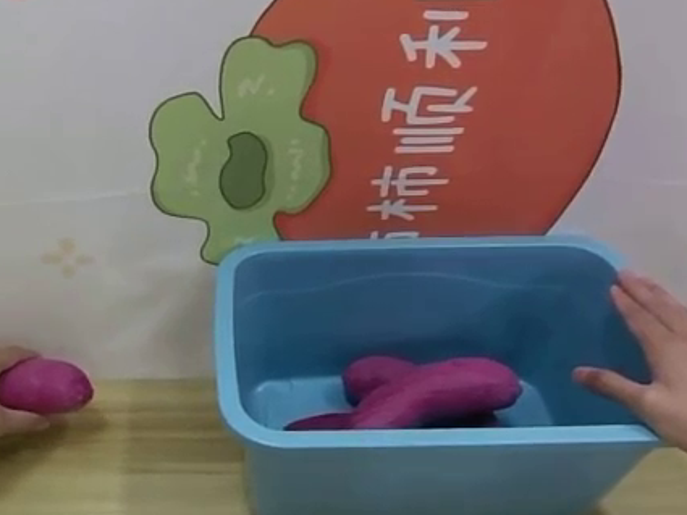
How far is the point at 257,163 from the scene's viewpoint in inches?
22.52

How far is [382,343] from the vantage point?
0.73 m

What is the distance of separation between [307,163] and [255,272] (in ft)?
0.39

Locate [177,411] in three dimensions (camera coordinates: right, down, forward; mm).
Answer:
(-155, 160, 685)

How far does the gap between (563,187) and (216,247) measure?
0.28m

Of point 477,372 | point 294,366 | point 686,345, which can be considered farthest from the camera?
point 294,366

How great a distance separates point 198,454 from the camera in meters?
0.65

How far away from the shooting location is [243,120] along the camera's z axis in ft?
1.77

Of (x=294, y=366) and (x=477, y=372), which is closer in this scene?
(x=477, y=372)

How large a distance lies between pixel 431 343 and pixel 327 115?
28.3 cm

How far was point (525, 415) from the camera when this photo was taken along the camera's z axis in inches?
28.83

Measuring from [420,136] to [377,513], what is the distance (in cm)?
32.3

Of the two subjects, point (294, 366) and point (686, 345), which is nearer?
point (686, 345)

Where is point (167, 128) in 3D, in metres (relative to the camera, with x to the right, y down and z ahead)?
(-0.124, -0.101, 0.524)

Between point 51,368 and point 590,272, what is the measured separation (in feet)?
1.52

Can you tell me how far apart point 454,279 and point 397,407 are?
0.14m

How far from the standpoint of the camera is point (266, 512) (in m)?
0.58

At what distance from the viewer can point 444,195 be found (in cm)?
62.9

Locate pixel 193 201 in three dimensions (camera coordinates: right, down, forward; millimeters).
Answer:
(-116, -49, 579)

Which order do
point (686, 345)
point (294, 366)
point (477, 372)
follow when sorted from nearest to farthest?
point (686, 345)
point (477, 372)
point (294, 366)

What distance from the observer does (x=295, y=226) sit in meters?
0.63

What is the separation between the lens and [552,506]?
614mm
